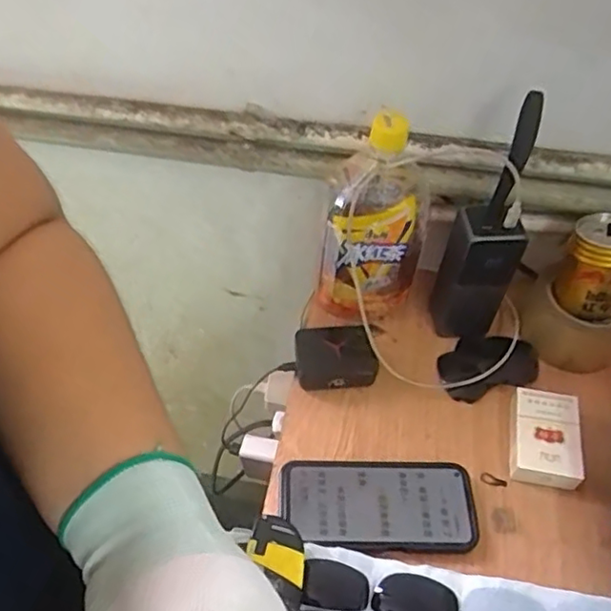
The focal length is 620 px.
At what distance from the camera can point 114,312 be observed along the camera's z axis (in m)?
0.334

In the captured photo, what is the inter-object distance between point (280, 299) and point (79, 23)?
37.6 centimetres

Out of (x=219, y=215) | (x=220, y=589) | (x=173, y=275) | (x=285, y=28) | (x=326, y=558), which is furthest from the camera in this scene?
(x=173, y=275)

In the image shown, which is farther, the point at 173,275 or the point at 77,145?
the point at 173,275

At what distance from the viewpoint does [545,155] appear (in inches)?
24.31

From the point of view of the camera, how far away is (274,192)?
2.258ft

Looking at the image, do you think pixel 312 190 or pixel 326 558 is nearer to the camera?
pixel 326 558

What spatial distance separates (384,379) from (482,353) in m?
0.113

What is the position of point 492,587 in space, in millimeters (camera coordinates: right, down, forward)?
(124, 188, 392)

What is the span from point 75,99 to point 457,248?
1.283ft

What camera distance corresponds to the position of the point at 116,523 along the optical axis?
24.8cm

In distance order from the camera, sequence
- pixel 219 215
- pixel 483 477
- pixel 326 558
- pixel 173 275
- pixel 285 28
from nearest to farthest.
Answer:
pixel 326 558 < pixel 483 477 < pixel 285 28 < pixel 219 215 < pixel 173 275

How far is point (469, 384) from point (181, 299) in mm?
418

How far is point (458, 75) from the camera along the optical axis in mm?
617

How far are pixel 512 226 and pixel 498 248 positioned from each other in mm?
21

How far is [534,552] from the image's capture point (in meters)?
0.505

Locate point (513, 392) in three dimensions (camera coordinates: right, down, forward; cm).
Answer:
(19.7, 8.7, 60.1)

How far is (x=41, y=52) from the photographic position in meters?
0.619

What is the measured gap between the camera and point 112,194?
72.4 cm

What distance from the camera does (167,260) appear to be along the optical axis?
2.653 feet

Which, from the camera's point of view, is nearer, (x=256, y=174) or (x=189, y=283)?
(x=256, y=174)

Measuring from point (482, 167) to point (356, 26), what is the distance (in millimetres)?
167

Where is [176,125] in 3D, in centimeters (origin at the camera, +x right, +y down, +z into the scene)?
(-12.6, -16.5, 64.1)
